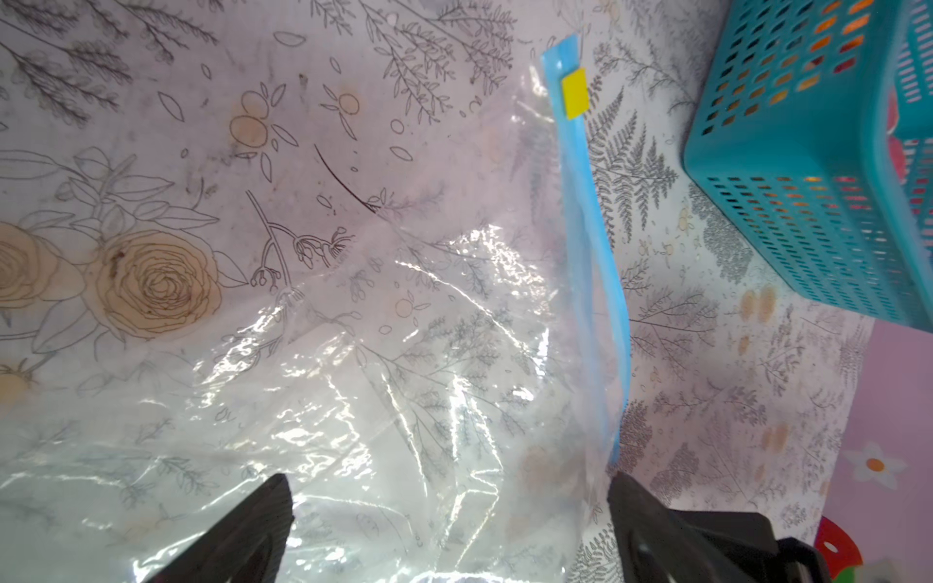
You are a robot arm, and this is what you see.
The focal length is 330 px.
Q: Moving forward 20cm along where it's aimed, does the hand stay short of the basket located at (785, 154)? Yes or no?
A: no
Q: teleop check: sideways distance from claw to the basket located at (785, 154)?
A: My estimate is 19.4cm right.
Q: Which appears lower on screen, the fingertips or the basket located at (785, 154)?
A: In the image, the fingertips appear lower than the basket located at (785, 154).
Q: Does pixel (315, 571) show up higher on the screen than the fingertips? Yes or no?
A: No.
